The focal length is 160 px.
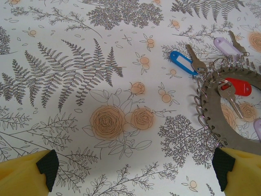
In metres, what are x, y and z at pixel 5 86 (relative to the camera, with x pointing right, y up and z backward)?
(-0.147, 0.013, -0.182)

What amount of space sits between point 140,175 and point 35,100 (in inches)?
5.64

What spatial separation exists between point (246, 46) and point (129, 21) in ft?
0.652

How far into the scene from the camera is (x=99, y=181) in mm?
160

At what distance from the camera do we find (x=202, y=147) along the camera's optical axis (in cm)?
18.9

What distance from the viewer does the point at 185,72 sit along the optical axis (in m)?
0.225

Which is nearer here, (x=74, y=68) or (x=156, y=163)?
(x=156, y=163)

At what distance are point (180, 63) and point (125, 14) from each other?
0.387ft

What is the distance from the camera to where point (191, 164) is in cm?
18.0

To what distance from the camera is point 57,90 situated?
189mm

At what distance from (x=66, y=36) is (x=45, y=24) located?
0.035 meters

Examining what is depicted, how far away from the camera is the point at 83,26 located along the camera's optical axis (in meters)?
0.230

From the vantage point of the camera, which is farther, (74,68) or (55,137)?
(74,68)

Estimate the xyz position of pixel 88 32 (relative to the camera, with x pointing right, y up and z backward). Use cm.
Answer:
(-6.3, 9.5, -22.7)

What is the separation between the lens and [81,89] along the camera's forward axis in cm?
19.4

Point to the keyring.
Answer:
(210, 104)

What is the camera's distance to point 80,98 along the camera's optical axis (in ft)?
0.622
